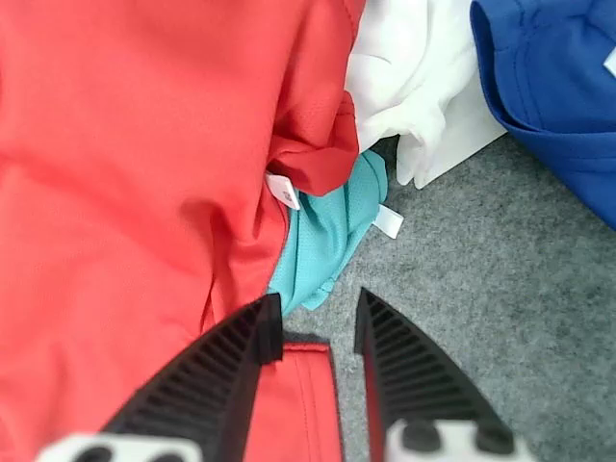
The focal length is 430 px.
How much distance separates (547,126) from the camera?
0.186 metres

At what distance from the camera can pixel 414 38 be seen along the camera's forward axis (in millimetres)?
179

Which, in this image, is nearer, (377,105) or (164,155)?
(164,155)

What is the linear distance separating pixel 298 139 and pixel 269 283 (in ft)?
0.233

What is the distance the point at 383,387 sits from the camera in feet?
0.297

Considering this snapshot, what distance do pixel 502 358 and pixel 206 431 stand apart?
188 mm

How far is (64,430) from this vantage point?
8.36 inches

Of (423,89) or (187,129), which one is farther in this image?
(423,89)

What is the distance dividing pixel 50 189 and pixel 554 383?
0.250 meters

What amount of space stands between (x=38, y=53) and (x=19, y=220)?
0.244 feet

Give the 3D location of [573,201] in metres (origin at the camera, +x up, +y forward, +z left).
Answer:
(0.015, 0.206, -0.125)

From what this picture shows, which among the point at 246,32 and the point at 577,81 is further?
the point at 577,81

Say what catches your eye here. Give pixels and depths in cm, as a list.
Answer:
- blue shirt (559, 87): 18.2 cm
- white shirt (414, 76): 18.2 cm
- teal shirt (328, 240): 19.4 cm
- red shirt (125, 143): 13.0 cm

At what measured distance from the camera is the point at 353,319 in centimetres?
22.1

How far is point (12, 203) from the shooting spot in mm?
167

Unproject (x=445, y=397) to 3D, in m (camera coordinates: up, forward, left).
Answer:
(-0.032, 0.086, -0.027)

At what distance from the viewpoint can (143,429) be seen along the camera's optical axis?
0.259ft

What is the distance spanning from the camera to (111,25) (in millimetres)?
122
